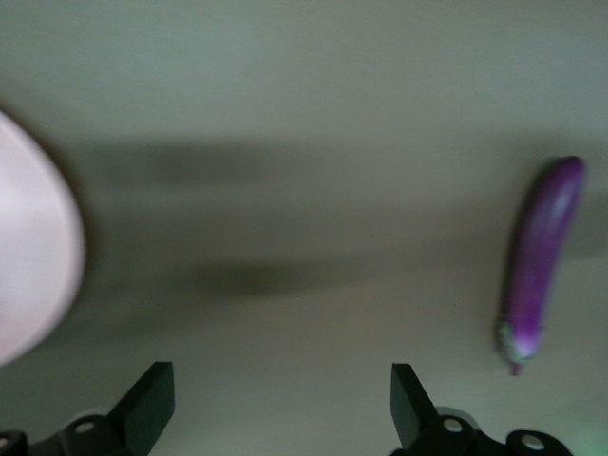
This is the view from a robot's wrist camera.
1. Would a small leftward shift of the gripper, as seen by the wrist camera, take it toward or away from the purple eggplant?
away from
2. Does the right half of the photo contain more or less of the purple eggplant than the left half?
more
